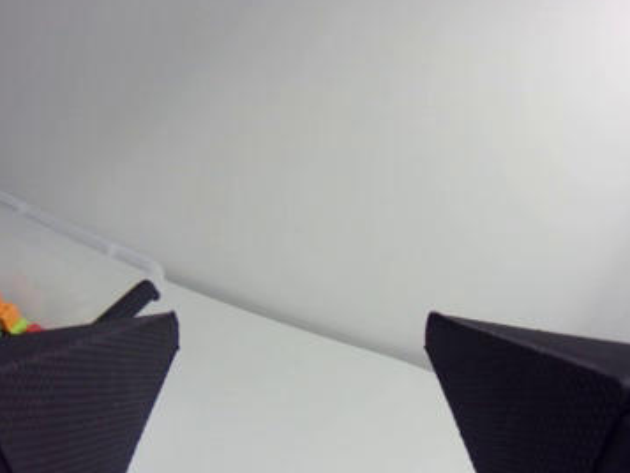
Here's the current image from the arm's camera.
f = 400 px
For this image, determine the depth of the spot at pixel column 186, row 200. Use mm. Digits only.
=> 627
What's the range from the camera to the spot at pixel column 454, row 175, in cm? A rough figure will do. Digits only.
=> 56
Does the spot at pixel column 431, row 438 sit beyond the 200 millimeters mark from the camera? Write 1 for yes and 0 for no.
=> 1
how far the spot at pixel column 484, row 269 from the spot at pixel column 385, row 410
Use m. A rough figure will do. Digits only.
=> 0.27
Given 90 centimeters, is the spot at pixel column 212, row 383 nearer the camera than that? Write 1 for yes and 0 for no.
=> 1
